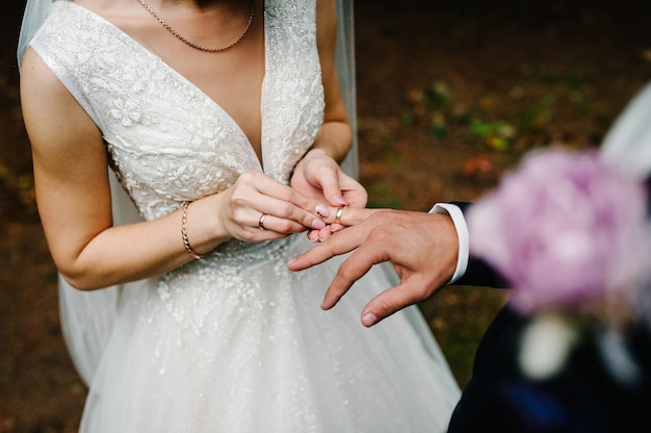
[request] How long is the gold chain bracelet from one end to the other?
(A) 5.2 inches (B) 11.2 inches (C) 24.0 inches (D) 2.5 inches
[reply] D
[request] What depth does the camera see the gold chain bracelet at?
(A) 40.2 inches (B) 18.4 inches (C) 8.4 inches (D) 3.8 inches
[reply] A
[request] At what distance from the camera does the white shirt cuff appear?
(A) 35.8 inches (B) 20.3 inches
[reply] A
